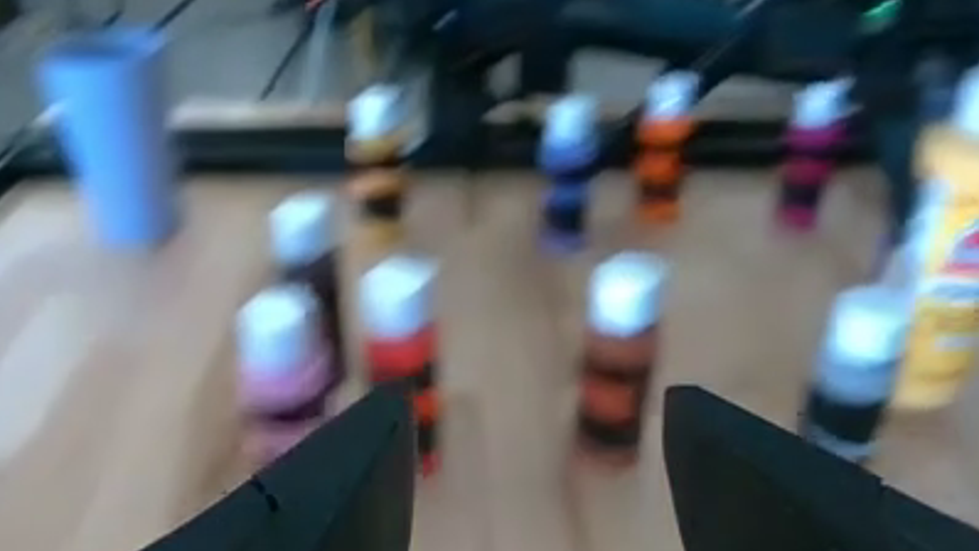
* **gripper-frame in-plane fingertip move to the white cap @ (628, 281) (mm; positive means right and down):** (54, 59)
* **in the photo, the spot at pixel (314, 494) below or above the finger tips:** below
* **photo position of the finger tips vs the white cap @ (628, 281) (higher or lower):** lower
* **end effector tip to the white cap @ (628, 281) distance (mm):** 226
